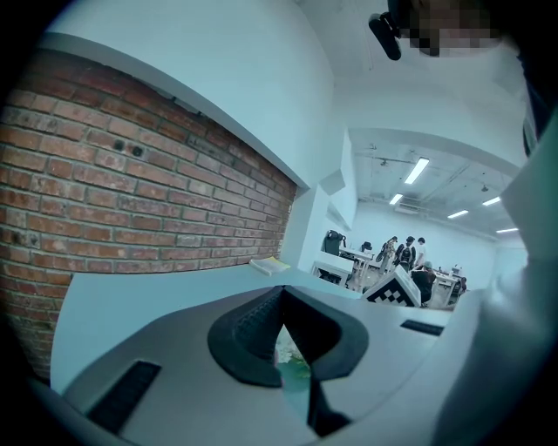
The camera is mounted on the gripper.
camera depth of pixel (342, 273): 1.3 meters
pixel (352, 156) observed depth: 2.6 meters
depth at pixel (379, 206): 4.8 meters
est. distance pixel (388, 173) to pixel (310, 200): 3.4 meters
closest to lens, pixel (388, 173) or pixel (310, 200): pixel (310, 200)
